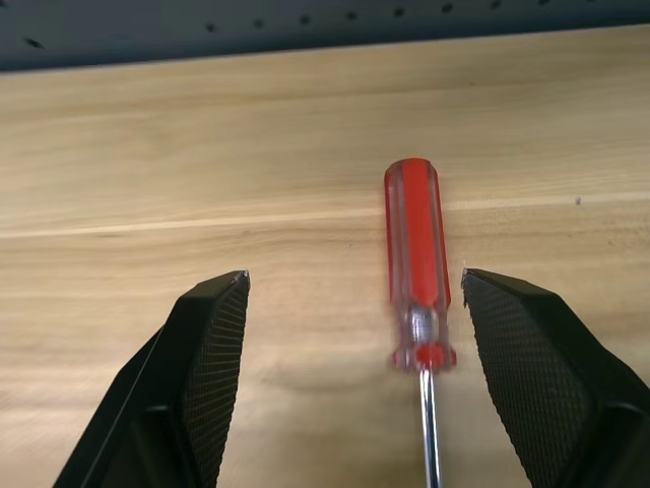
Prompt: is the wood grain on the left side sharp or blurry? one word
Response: Blurry

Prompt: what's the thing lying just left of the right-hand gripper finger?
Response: It's a screwdriver with a red and clear handle.

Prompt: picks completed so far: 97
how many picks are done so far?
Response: 97 picks are done so far.

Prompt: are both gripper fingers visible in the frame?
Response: Yes, there's one on the left and one on the right.

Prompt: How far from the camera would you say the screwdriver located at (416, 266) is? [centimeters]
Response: 15.1 cm.

